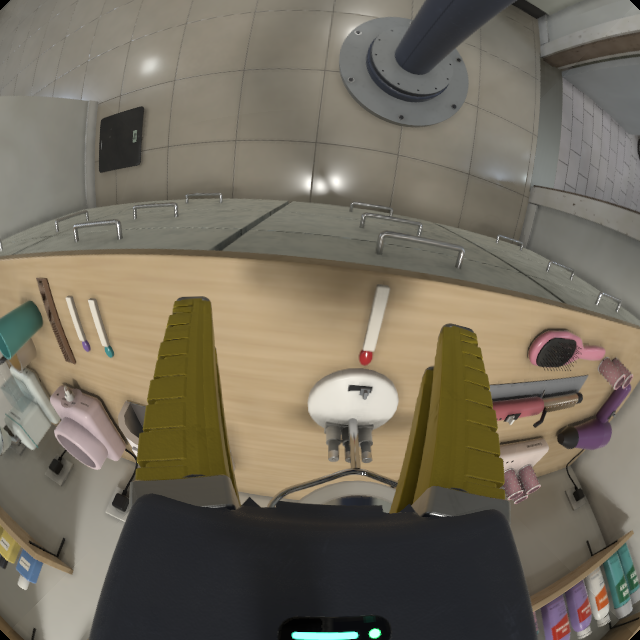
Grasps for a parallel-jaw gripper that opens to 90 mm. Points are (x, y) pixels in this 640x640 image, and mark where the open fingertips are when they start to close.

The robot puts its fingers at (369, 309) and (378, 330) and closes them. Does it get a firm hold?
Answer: No

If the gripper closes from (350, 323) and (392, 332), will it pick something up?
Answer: Yes

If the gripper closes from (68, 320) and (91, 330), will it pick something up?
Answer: Yes

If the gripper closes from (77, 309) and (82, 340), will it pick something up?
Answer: No

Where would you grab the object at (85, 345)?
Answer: [[68, 315], [88, 327]]

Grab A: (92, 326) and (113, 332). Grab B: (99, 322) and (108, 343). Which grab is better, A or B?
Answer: A

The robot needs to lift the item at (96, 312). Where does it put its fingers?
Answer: [[91, 325], [113, 329]]

